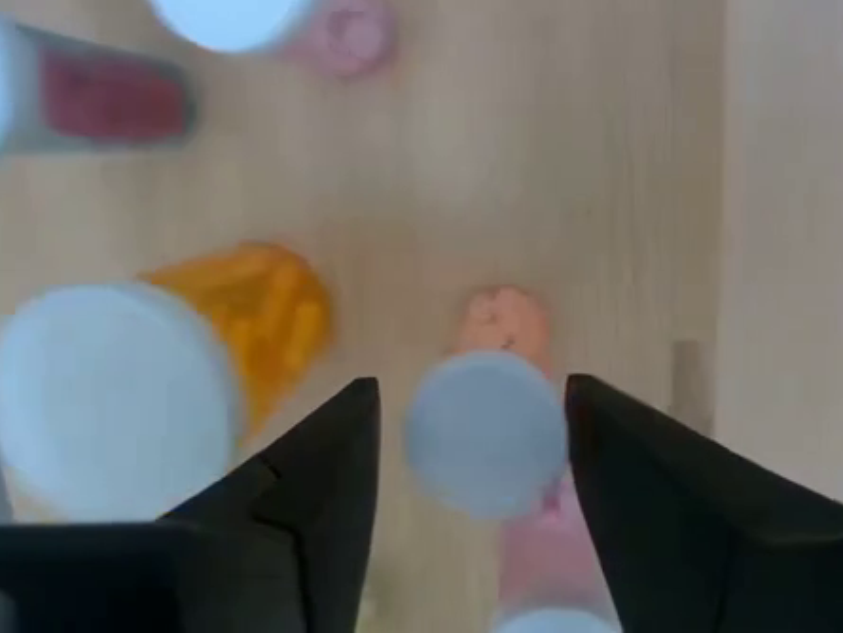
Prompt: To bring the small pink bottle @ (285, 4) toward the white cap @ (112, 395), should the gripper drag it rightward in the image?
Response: no

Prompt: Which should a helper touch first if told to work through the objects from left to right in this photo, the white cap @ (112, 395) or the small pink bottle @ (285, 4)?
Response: the white cap

